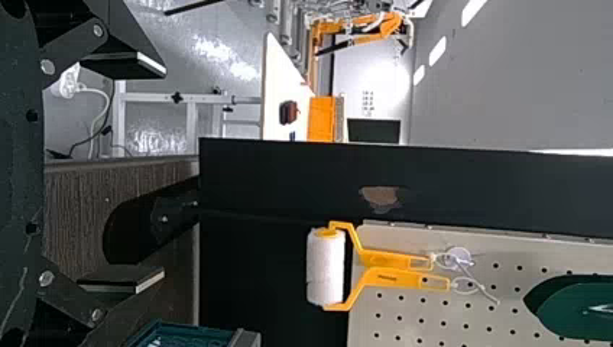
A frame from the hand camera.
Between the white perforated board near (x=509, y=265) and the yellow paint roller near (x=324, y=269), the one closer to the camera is the yellow paint roller.
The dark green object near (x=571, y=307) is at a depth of 30.6 centimeters.
